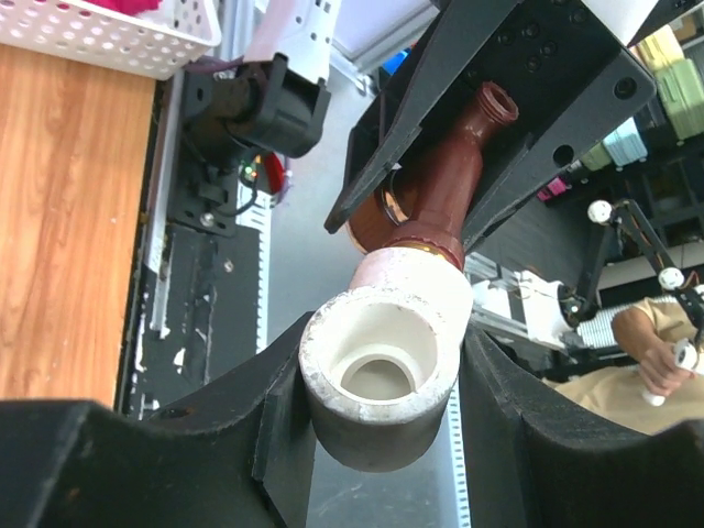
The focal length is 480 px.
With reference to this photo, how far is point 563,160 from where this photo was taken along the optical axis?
18.0 centimetres

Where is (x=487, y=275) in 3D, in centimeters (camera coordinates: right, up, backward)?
(26.7, -2.3, -91.2)

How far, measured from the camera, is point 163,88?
506 mm

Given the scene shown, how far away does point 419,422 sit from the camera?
9.7cm

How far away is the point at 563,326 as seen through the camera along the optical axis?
1055mm

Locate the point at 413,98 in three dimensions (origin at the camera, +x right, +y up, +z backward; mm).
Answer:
(23, 60, -173)

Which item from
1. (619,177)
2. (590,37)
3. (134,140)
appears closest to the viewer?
(590,37)

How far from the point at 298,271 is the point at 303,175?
0.135 metres

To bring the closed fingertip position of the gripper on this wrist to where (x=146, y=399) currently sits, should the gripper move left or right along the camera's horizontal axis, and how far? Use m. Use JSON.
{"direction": "left", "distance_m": 0.047}

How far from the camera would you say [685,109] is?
3.297m

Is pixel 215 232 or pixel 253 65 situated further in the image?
pixel 215 232

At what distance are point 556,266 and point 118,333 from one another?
150.18 inches

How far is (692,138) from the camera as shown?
11.732 ft

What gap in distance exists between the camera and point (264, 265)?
530 mm

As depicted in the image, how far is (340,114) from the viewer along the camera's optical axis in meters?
0.726

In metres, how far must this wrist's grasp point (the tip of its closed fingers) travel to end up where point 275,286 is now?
0.398

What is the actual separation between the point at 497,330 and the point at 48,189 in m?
0.724

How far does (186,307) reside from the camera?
451mm

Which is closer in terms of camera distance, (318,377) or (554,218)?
(318,377)

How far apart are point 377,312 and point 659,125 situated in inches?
166.27

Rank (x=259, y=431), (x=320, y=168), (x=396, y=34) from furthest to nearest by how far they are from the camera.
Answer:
(x=396, y=34) > (x=320, y=168) > (x=259, y=431)

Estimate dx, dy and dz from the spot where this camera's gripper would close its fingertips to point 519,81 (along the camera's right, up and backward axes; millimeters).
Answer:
(56, 94, -40)

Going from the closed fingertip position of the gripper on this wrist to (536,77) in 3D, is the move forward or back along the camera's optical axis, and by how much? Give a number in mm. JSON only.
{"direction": "forward", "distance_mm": 38}

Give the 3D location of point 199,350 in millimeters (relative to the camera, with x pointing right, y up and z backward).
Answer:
(-138, -79, -446)

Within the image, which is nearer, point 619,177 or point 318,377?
point 318,377

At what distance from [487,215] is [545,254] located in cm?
377.3

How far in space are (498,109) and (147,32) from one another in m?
0.350
